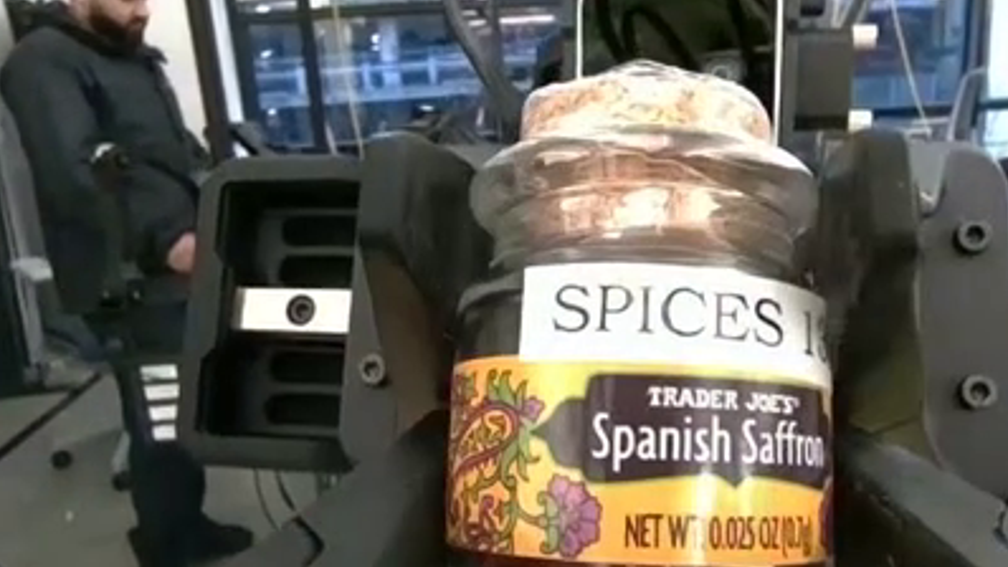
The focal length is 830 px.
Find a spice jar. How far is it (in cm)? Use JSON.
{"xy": [642, 487], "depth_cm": 7.4}
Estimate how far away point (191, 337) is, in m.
0.151
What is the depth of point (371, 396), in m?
0.130
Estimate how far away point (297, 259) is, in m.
0.161
